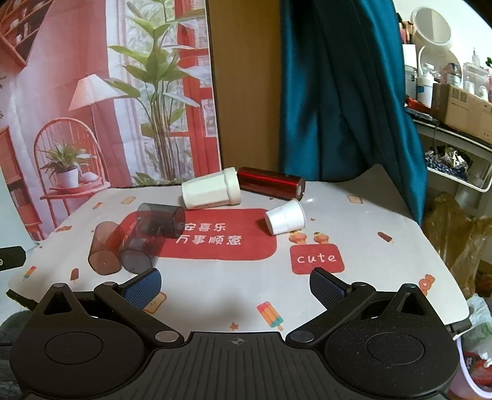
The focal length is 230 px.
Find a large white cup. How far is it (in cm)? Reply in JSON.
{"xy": [211, 189], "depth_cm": 51.4}
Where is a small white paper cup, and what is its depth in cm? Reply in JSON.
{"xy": [286, 217], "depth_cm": 42.0}
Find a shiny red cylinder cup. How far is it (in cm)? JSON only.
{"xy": [271, 182], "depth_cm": 55.8}
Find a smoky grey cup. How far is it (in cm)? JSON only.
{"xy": [151, 235], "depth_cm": 39.0}
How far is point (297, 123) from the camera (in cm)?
54.9
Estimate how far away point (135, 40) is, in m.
0.576
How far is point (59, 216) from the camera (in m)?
0.908
